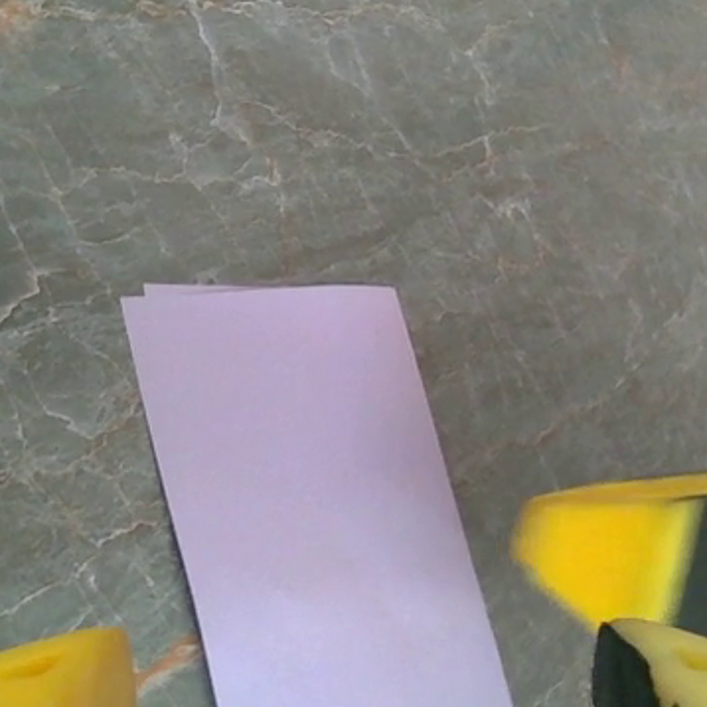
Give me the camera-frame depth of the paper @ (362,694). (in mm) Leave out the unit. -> 214
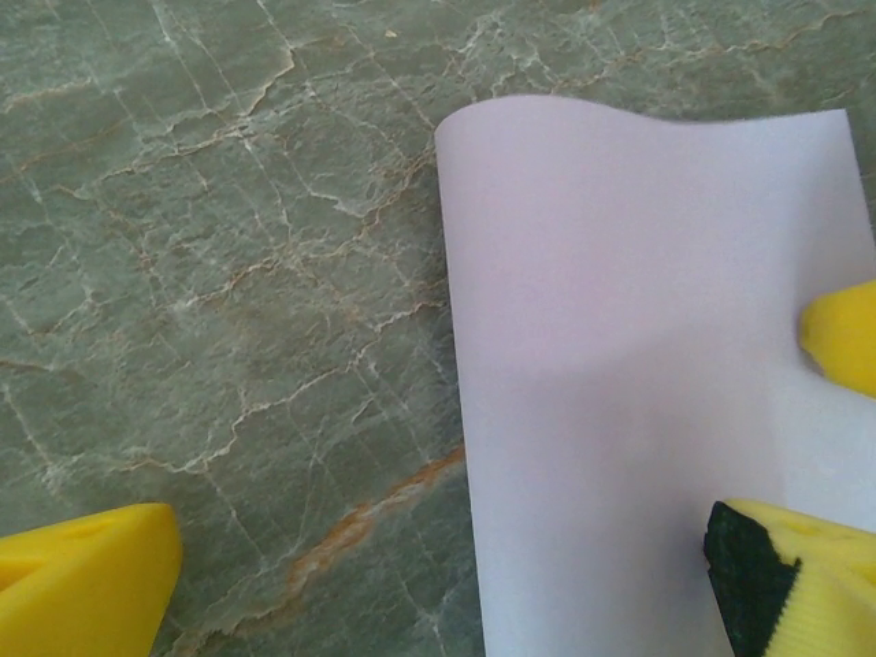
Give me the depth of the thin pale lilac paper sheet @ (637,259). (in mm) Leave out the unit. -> 108
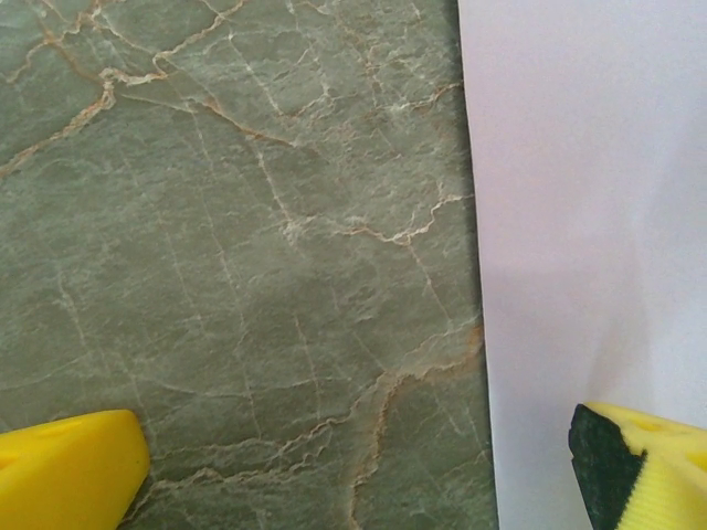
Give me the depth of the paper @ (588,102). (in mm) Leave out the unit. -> 113
